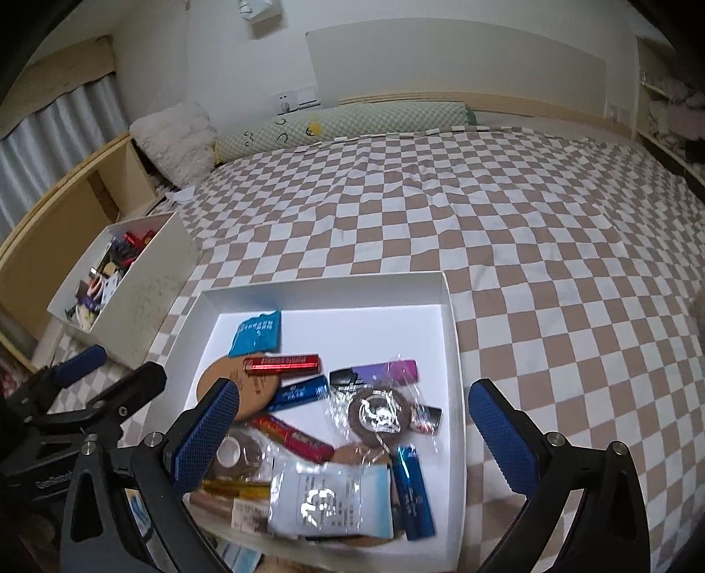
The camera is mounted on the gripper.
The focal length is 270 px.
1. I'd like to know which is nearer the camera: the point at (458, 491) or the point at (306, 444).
point at (458, 491)
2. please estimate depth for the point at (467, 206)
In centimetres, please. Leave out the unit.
40.8
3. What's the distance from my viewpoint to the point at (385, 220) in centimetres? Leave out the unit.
41.4
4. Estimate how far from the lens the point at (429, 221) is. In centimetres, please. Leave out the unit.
39.4
